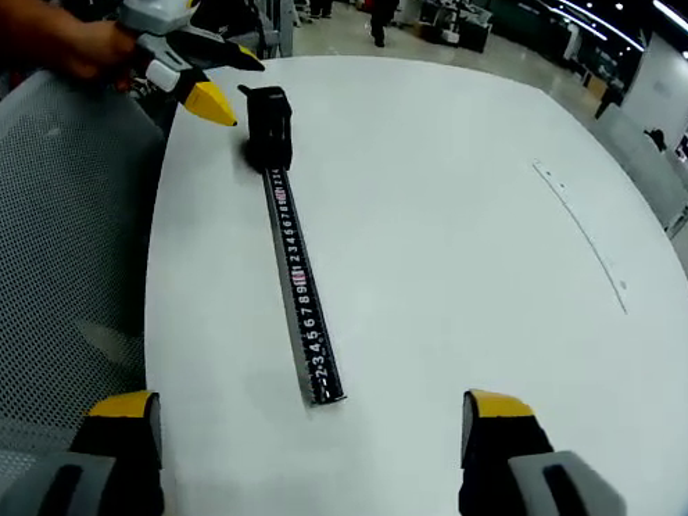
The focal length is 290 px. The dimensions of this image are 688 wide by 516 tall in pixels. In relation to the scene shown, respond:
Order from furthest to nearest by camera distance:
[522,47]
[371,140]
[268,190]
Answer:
[522,47] > [371,140] > [268,190]

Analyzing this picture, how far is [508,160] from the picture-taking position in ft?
1.354

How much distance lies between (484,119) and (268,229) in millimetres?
479

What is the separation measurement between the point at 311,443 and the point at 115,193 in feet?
1.020

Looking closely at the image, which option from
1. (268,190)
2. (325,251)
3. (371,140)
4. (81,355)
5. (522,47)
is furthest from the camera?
(522,47)

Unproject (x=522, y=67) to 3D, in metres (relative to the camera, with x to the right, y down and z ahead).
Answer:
(3.364, -3.416, 3.762)

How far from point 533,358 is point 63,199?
0.460m

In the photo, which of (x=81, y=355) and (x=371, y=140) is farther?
(x=371, y=140)

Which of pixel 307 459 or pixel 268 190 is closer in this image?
pixel 307 459

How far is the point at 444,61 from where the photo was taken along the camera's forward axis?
2.986 m

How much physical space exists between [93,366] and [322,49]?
11.701 ft

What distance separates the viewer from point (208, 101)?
0.661 ft

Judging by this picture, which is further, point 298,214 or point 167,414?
point 298,214

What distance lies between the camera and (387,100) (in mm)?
461

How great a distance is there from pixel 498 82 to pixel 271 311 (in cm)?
90.7

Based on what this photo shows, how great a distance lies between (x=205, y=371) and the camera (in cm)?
19.5

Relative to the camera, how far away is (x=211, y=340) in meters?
0.209

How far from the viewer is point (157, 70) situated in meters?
0.176

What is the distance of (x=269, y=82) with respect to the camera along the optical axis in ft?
1.529

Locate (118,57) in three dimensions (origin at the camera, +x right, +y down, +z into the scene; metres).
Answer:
(-0.218, -0.205, 0.175)

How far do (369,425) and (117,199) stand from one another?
1.081 ft

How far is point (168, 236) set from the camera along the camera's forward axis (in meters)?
0.256

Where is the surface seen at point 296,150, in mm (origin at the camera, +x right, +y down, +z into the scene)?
(-58, -135, 347)
